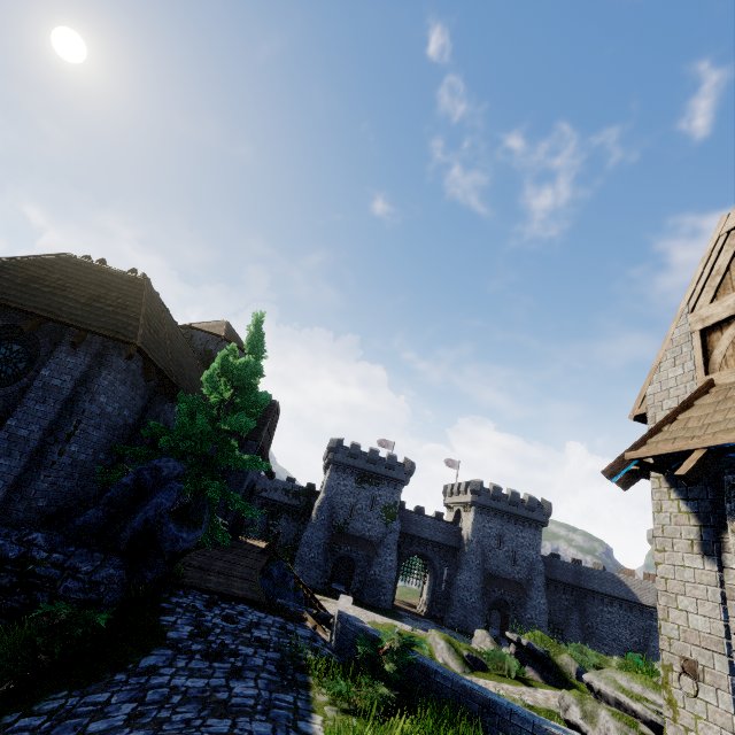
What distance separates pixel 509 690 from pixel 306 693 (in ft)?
46.9

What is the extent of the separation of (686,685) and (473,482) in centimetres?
4731

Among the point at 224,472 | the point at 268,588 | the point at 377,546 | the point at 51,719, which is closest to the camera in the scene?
the point at 51,719

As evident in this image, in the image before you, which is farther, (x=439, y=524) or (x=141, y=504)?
(x=439, y=524)

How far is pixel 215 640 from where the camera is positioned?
778 cm

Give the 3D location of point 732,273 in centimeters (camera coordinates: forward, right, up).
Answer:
(597, 593, 152)

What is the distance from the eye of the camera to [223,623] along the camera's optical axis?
28.6 ft

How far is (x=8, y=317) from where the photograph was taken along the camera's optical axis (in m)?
11.0

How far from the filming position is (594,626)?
45.4 meters

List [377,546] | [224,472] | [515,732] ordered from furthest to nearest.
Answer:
[377,546] > [224,472] > [515,732]

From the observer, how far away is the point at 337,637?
9.60 metres

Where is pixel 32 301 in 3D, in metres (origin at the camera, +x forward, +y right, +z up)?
(10.98, -10.01, 1.97)

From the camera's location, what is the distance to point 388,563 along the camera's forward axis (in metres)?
44.0

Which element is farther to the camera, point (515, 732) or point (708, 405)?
point (515, 732)

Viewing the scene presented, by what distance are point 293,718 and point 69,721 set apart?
10.2ft

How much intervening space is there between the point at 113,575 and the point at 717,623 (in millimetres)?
11504

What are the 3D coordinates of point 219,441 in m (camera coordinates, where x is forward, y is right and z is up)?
(13.37, -5.37, -2.69)

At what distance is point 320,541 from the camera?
142 ft

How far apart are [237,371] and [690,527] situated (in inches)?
520

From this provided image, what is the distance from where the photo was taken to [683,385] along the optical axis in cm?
609

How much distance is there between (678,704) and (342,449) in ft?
145

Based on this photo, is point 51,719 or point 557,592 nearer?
point 51,719

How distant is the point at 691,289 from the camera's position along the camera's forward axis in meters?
6.49
